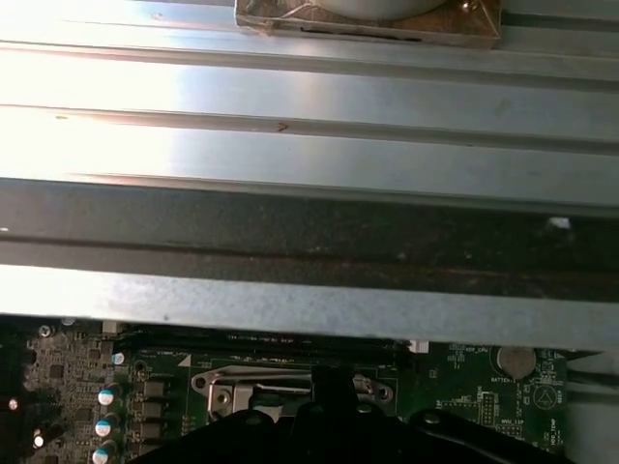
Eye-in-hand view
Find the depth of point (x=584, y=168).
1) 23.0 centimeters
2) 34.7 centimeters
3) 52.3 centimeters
1
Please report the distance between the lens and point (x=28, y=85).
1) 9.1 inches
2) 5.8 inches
1
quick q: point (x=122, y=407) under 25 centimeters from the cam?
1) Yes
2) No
1
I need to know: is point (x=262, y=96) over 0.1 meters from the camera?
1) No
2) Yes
2
